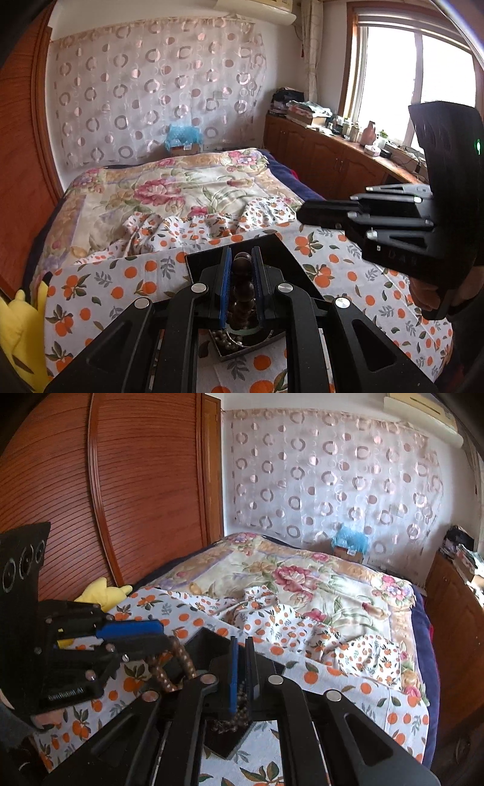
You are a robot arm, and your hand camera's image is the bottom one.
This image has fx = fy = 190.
Query: depth of the reddish wooden wardrobe at (121,484)
Result: 61.8 centimetres
Query: Which one is less deep in the scene, the surface at (103,671) or the surface at (360,671)?
Result: The surface at (103,671)
Query: Depth to the yellow plush toy at (103,592), please.
Result: 54.3 centimetres
Query: Identify whichever of the surface at (357,528) and the surface at (150,534) lies farther from the camera.
Result: The surface at (357,528)
Query: Can you measure the yellow plush toy at (103,592) to the surface at (357,528)?
Result: 200.7 centimetres
